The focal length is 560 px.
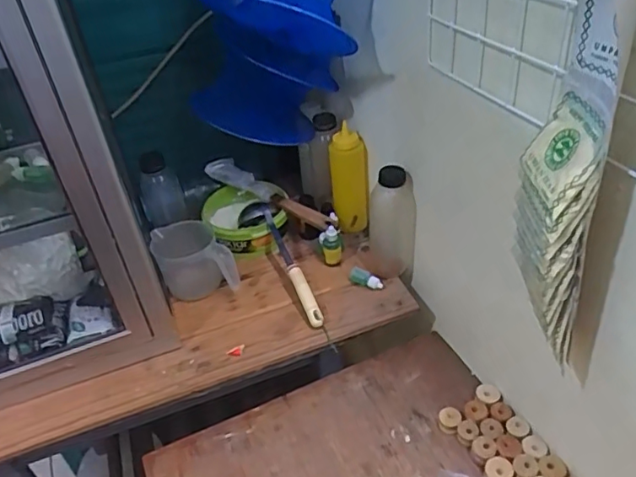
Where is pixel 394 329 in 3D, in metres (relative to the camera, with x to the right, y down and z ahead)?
(0.127, 0.150, 0.936)

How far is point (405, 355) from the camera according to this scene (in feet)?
2.98

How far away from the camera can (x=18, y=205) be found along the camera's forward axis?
2.705 ft

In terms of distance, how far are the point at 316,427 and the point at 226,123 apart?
1.840 ft

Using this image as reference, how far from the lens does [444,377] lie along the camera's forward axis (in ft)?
2.85

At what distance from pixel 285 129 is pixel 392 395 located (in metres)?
0.54

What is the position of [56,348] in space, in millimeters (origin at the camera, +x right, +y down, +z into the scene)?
(-360, 152, 778)

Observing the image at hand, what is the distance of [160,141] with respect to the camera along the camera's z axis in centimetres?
108.3

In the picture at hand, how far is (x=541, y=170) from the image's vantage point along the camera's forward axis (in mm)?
514

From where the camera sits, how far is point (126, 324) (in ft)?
2.61

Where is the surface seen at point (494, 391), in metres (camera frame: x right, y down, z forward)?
(0.256, 0.221, 0.816)

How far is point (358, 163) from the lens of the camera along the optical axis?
3.188ft

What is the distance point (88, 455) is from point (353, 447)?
2.830ft

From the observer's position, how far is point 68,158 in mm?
684

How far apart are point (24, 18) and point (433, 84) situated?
0.49 metres

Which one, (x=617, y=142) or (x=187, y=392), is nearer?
(x=617, y=142)

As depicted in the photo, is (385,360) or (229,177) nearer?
(385,360)

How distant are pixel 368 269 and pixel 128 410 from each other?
0.44m

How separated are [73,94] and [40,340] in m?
0.36

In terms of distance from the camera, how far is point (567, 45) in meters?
0.50

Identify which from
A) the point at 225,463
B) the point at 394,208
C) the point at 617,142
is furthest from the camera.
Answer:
the point at 394,208

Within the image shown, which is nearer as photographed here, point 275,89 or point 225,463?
point 225,463

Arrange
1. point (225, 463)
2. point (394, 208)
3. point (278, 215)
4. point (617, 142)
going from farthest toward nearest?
point (278, 215) > point (394, 208) > point (225, 463) > point (617, 142)
